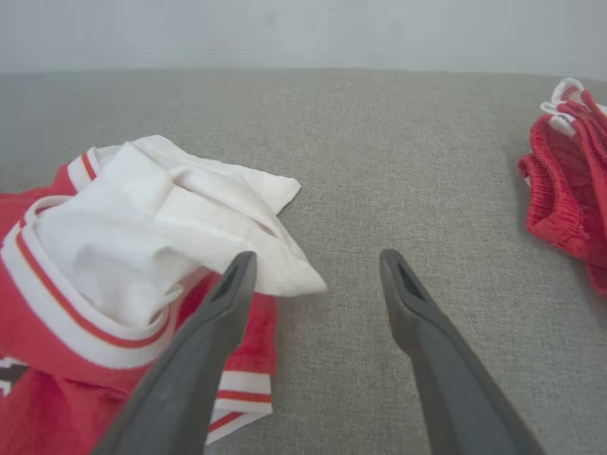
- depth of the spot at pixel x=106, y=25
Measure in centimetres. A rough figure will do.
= 52
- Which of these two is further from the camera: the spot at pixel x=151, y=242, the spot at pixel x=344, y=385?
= spot at pixel x=344, y=385
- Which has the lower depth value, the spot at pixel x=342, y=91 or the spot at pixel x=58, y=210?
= spot at pixel x=58, y=210
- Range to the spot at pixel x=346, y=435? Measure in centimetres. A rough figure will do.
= 13
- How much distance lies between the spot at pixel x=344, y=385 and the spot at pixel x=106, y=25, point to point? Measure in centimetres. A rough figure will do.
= 63
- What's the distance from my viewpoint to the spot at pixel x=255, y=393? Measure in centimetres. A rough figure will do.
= 13
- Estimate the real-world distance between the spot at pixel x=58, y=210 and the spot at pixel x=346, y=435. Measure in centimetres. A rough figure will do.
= 16
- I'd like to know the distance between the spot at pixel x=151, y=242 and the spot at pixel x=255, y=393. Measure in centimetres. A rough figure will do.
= 8
